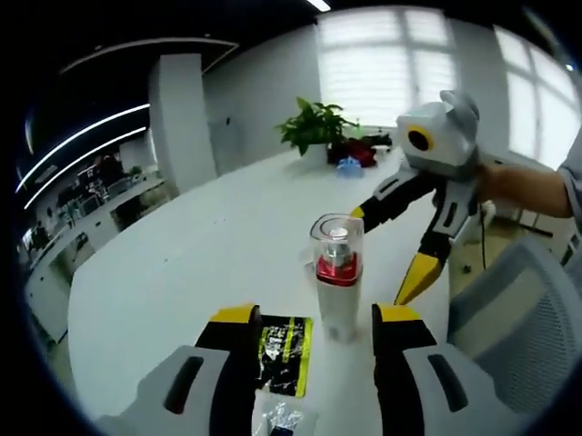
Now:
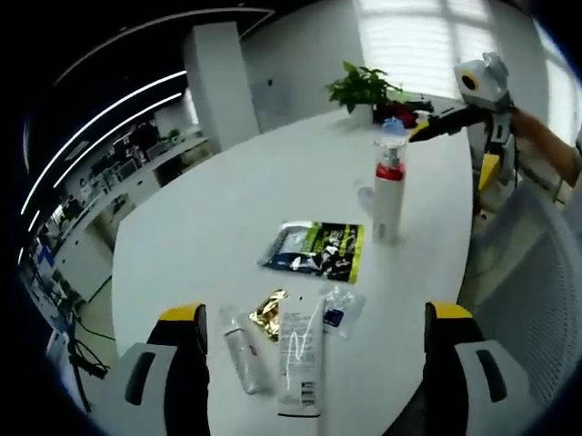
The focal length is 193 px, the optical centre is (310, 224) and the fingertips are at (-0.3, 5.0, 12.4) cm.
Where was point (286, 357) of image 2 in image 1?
out of view
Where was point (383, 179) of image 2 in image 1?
[330, 284]
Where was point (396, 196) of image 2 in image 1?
[349, 298]
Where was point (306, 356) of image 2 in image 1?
out of view
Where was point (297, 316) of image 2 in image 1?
out of view
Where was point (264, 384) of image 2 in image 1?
out of view
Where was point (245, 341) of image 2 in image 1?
out of view
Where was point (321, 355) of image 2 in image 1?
out of view
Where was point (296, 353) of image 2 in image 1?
out of view
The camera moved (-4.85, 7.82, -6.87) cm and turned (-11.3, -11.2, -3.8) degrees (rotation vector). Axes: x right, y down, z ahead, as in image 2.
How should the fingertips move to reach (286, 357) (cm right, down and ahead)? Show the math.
In image 1: out of view, so can't triangulate
Depth by eye ≈ 16.9 cm
Right of the camera ≈ -2.5 cm
Down from the camera ≈ 14.2 cm
Offset = (right, down, depth) - fingertips = (-2.5, 14.2, 16.9) - (-0.3, 5.0, 12.4) = (-2.2, 9.2, 4.5) cm
Would the fingertips close on that exact spot? no
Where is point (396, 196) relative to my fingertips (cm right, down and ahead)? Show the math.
In image 1: (349, 298)
Lens distortion: too large to triangulate
Depth by eye ≈ 23.5 cm
Right of the camera ≈ 11.3 cm
Down from the camera ≈ -3.6 cm
Offset = (right, down, depth) - fingertips = (11.3, -3.6, 23.5) - (-0.3, 5.0, 12.4) = (11.6, -8.6, 11.1) cm
Would the fingertips close on that exact spot? no
